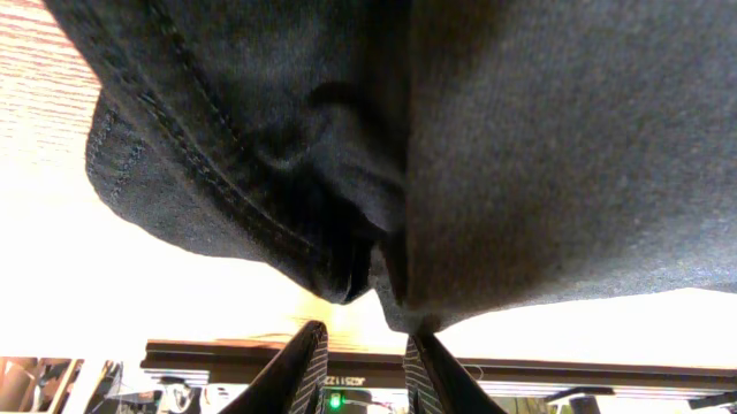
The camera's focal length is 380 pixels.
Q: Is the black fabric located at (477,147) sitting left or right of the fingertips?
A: Right, no doubt.
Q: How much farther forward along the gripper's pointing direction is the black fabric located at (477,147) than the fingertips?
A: 0.008 m.
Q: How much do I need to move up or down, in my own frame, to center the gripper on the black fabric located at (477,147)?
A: Go 0.048 m up.
